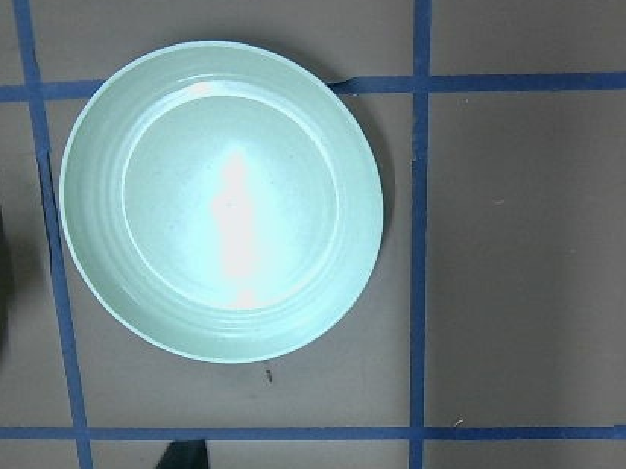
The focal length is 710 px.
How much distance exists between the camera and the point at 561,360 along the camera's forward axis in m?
0.463

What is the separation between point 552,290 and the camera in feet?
1.485

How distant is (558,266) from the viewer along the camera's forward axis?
17.66 inches

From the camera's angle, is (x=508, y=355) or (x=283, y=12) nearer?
(x=283, y=12)

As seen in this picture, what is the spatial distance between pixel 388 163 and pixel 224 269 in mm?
125

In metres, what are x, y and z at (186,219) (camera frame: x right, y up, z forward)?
(-0.080, 0.009, 0.460)

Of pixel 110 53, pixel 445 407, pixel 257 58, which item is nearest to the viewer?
pixel 257 58

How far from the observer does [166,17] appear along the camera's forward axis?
0.438m

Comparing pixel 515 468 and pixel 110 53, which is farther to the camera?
pixel 515 468

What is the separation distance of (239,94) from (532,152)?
18.2cm

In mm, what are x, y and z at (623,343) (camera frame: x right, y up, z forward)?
(207, -73, 456)

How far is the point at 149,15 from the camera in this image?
43.9cm

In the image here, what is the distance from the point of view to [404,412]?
1.588 feet

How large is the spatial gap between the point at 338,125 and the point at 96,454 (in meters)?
0.295

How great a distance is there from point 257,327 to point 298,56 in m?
0.171

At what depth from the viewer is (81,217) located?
0.451 metres

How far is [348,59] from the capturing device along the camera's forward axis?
0.433m

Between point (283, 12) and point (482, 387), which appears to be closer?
point (283, 12)

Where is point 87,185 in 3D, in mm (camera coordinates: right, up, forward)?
(-137, 29, 449)

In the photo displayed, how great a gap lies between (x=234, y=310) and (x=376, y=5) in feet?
0.684

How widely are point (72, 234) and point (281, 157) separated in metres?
0.137

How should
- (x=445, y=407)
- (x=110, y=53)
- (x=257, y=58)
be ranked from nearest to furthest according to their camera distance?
(x=257, y=58) < (x=110, y=53) < (x=445, y=407)

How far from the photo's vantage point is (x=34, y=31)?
1.472 feet
